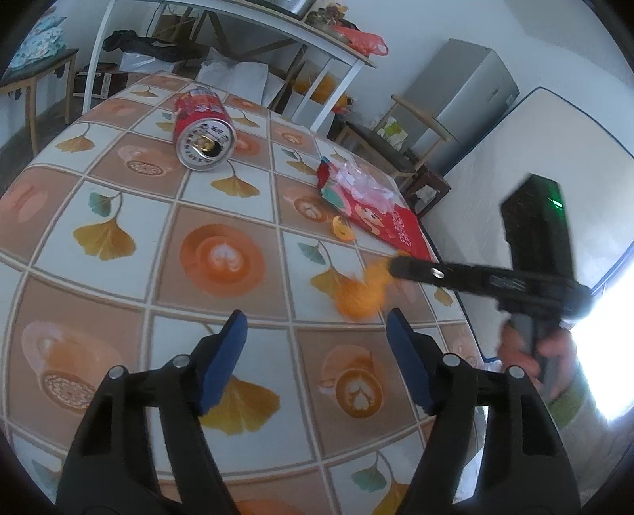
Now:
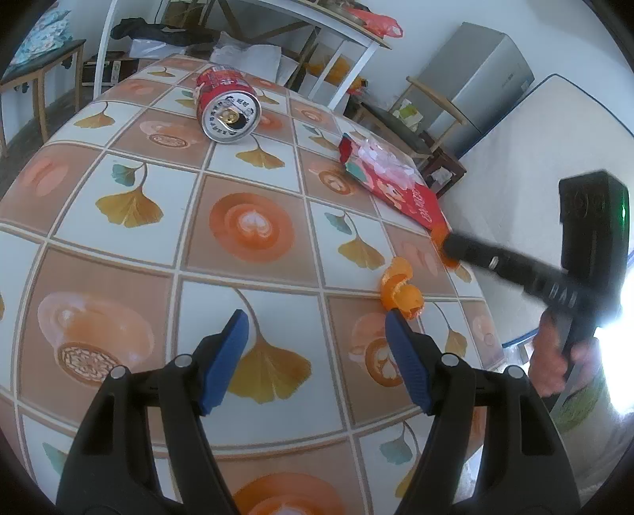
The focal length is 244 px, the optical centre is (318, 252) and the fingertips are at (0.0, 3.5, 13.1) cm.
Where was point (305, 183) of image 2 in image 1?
[279, 212]
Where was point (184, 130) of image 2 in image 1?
[161, 156]
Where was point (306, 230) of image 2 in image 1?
[277, 262]
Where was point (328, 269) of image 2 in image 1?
[298, 302]
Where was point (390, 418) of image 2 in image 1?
[362, 448]
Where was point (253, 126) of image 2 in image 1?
[229, 153]
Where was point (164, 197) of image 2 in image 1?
[138, 228]
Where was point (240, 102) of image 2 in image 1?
[215, 129]
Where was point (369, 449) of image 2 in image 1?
[340, 479]
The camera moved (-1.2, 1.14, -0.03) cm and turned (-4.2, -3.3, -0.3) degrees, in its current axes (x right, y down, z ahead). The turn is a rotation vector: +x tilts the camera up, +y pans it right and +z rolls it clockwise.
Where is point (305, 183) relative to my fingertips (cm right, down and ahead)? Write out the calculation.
Match in image 1: (279, 212)
Lens distortion: small
Corrected for the turn = (279, 212) rotated by (4.2, 3.3, 0.3) degrees = (293, 194)
Parallax in x = 293 − 305 = -12 px
Pixels from centre = 293 − 318 = -25 px
Depth = (focal length × move right − pixels from centre × move ahead) / parallax = (244 × (-1.2) − (-25) × (-0.03)) / (-12) = (-292.8 − 0.75) / (-12) = -293.55 / (-12) = 24.5 cm
Right of the camera ≈ -1.4 cm
Down from the camera ≈ -7.1 cm
Offset = (right, down, depth) − fingertips = (-1.4, -7.1, 24.5) − (0.0, 3.5, 13.1) = (-1.4, -10.6, 11.4) cm
Is that point where the fingertips would close? no
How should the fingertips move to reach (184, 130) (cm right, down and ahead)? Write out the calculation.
Match in image 1: (161, 156)
Lens distortion: too large to triangulate
Depth ≈ 20.0 cm
Right of the camera ≈ -13.8 cm
Down from the camera ≈ -12.6 cm
Offset = (right, down, depth) − fingertips = (-13.8, -12.6, 20.0) − (0.0, 3.5, 13.1) = (-13.8, -16.1, 6.9) cm
Is that point where the fingertips would close? no
